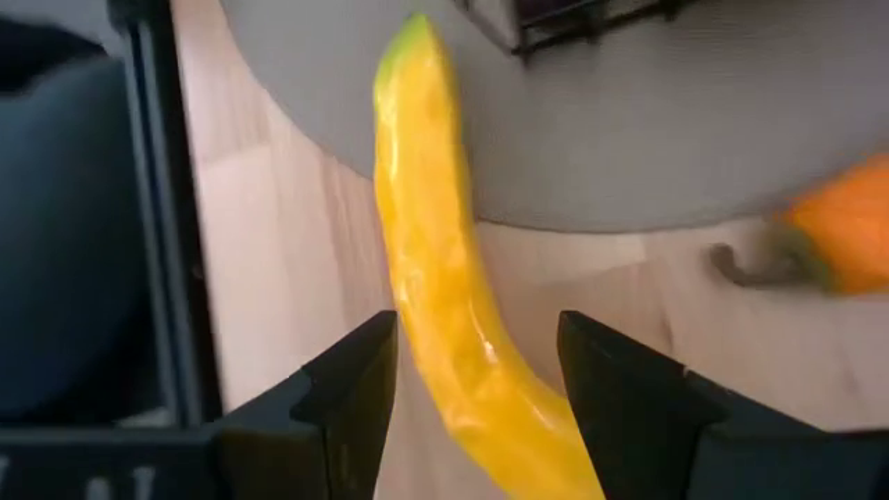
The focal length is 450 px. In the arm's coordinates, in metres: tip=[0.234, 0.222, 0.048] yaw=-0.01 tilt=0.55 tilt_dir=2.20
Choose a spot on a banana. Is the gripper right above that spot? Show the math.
Banana: pixel (445, 320)
Spot straight below the gripper: (527, 309)
Error right in the picture: about -0.021 m
Error up in the picture: about -0.001 m
Picture right, in the arm's axes = (cos(yaw), sin(yaw)) = (cos(-0.01), sin(-0.01)) = (1.000, -0.010)
Picture up, in the arm's axes = (-sin(yaw), cos(yaw)) = (0.010, 1.000)
Move = error right * picture right + error up * picture up = -0.021 * (1.000, -0.010) + (-0.001) * (0.010, 1.000) = (-0.021, -0.001) m
New position = tip + move = (0.234, 0.222) + (-0.021, -0.001) = (0.213, 0.221) m
Distance to move = sqrt((-0.021)^2 + (-0.001)^2) = 0.021 m
Lined up (within 0.02 m)? 0.021 >= 0.02, so no
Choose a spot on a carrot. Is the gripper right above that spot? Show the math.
Carrot: pixel (841, 228)
Spot straight below the gripper: (527, 309)
Error right in the picture: about 0.087 m
Error up in the picture: about 0.025 m
Picture right, in the arm's axes = (cos(yaw), sin(yaw)) = (cos(-0.01), sin(-0.01)) = (1.000, -0.010)
Picture up, in the arm's axes = (-sin(yaw), cos(yaw)) = (0.010, 1.000)
Move = error right * picture right + error up * picture up = 0.087 * (1.000, -0.010) + 0.025 * (0.010, 1.000) = (0.087, 0.024) m
New position = tip + move = (0.234, 0.222) + (0.087, 0.024) = (0.321, 0.246) m
Distance to move = sqrt(0.087^2 + 0.024^2) = 0.090 m
Lined up (within 0.02 m)? 0.090 >= 0.02, so no
